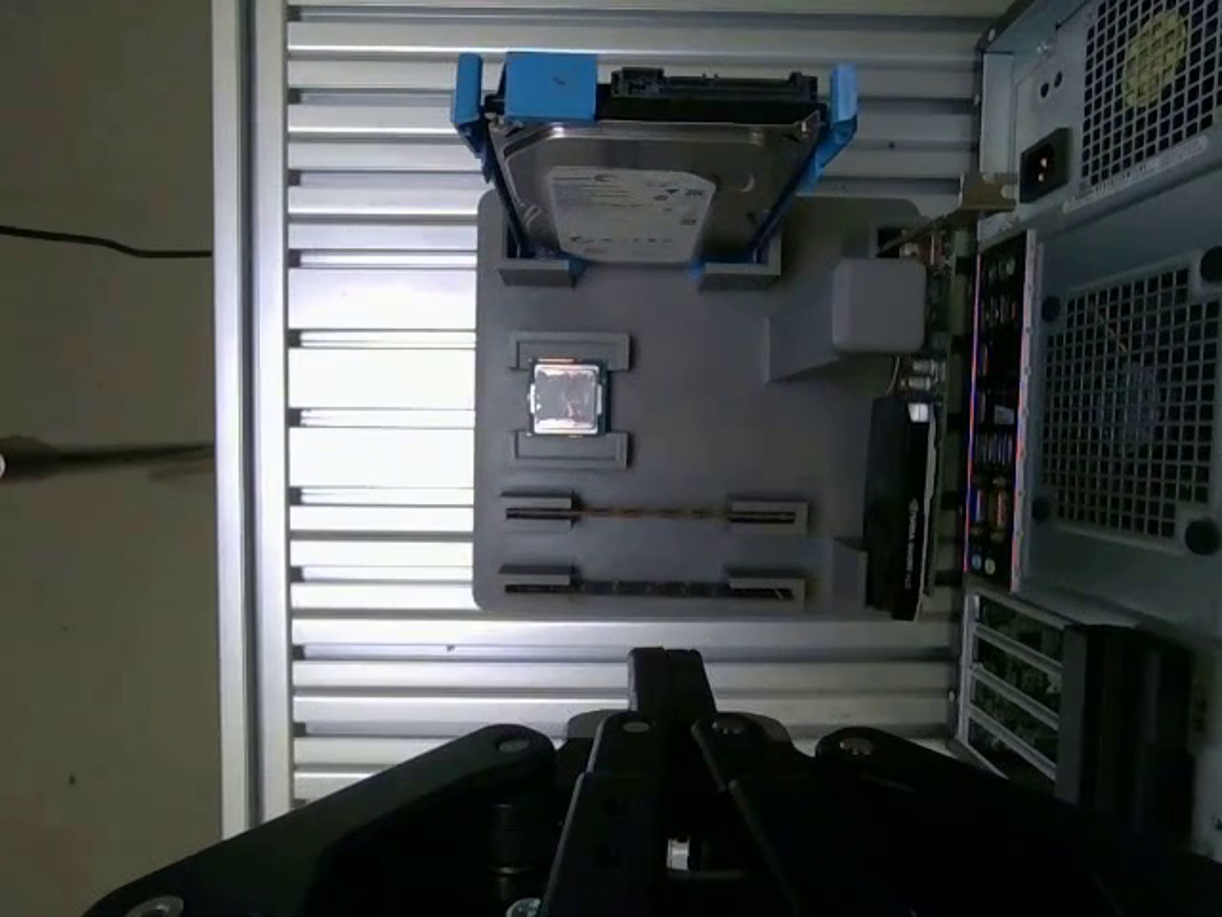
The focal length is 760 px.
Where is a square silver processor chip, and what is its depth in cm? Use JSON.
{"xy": [566, 386], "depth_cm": 35.6}
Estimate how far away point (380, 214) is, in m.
0.372
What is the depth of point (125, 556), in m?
1.177
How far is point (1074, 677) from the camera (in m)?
0.252
